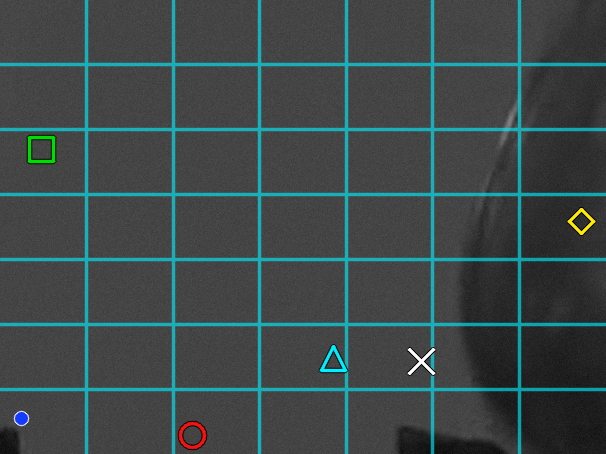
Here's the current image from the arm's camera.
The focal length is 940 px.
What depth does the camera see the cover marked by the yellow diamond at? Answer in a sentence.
From the lens, the cover marked by the yellow diamond is about 41.7 cm away.
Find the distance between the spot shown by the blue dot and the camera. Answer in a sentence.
The spot shown by the blue dot appears at a camera distance of 60.4 cm.
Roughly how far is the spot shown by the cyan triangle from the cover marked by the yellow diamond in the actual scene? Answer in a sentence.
The spot shown by the cyan triangle and the cover marked by the yellow diamond sit about 25.0 cm from each other.
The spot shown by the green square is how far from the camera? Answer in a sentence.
Measured from the camera, the spot shown by the green square is 56.9 cm away.
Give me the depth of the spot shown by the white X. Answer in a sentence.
Measured from the camera, the spot shown by the white X is 64.0 cm away.
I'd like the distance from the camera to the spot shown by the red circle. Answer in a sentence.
The distance from the camera to the spot shown by the red circle is 62.6 cm.
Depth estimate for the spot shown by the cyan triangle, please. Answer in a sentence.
Seen from the camera, the spot shown by the cyan triangle lies at a depth of 62.9 cm.
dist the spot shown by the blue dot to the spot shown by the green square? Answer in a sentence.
Measured point to point, the spot shown by the blue dot and the spot shown by the green square are 18.0 cm apart.
